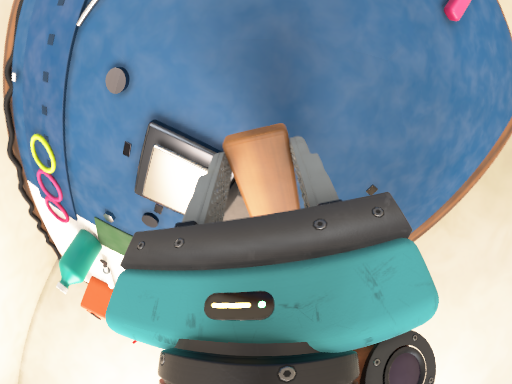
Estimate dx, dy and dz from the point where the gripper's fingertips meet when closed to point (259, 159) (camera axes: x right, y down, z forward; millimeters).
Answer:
(0, 4, -3)

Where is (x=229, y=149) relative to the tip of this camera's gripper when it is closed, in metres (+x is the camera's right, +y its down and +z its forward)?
(-0.022, -0.003, -0.009)

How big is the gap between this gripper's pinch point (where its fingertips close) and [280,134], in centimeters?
2.5

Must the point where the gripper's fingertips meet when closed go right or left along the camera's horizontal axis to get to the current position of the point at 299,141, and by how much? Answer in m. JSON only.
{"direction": "right", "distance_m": 0.028}

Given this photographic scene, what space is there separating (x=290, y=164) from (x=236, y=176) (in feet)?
0.146

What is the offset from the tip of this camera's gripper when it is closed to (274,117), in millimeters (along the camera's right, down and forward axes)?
(20, -62, 76)

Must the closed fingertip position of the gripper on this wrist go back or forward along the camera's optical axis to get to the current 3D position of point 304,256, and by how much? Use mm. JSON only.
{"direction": "back", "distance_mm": 98}

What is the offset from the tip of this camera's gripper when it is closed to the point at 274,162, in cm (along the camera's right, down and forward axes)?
(1.2, 0.6, -0.2)

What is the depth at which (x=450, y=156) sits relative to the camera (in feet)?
0.784

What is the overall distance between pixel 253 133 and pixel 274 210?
3.02 inches

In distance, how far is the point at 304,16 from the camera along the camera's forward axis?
0.472 ft

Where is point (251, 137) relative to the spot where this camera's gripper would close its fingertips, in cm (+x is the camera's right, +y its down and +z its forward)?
(-0.6, -1.0, -1.4)

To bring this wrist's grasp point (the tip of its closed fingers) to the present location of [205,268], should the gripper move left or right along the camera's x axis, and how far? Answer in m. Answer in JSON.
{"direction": "left", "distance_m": 0.019}

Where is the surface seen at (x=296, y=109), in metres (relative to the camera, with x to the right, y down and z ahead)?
(0.049, -0.100, 0.218)

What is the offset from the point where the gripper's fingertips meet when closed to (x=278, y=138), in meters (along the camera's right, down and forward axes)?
(0.013, -0.010, -0.015)

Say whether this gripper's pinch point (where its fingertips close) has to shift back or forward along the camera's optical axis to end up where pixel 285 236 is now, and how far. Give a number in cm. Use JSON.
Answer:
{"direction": "back", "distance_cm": 9.1}

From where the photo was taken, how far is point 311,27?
152mm

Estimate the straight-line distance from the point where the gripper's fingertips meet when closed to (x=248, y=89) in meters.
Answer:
0.105

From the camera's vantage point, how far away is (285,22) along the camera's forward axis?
15.0 centimetres

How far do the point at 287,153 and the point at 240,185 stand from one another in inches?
1.89
